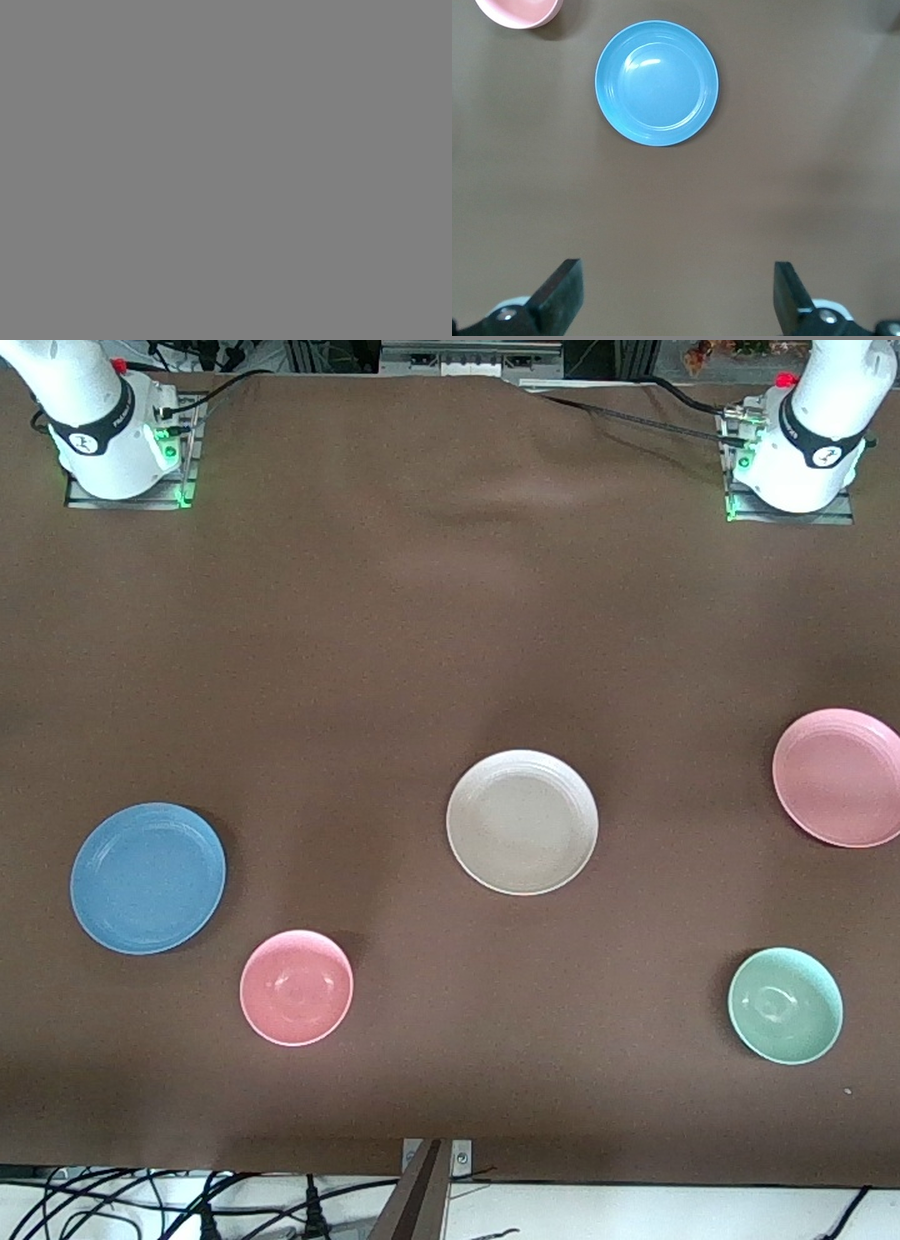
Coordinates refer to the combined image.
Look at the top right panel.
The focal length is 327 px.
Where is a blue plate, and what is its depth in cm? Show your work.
Pixel: (657, 82)
Opposite edges: (656, 20), (656, 146)
Apparent size = 146 - 20 = 126 px
Actual size ≈ 20.1 cm
Distance = focal length × actual size / apparent size = 327 × 20.1 / 126 = 52.2 cm
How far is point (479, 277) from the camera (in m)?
0.61
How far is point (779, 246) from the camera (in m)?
0.59
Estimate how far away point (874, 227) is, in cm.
57.8
